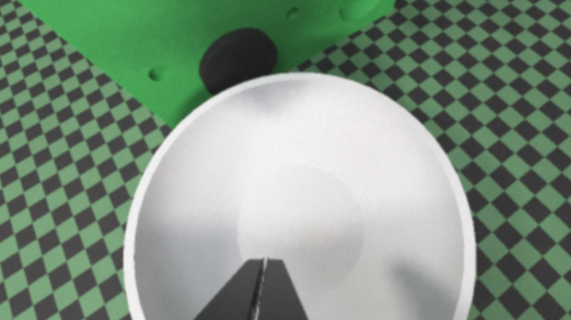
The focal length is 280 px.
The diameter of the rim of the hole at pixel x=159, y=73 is 0.01 m.
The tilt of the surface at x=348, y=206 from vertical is 90 degrees.
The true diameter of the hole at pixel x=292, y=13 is 0.01 m.
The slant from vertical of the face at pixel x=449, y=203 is 5 degrees.
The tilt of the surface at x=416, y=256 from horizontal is 46 degrees.
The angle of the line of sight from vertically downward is 18 degrees.
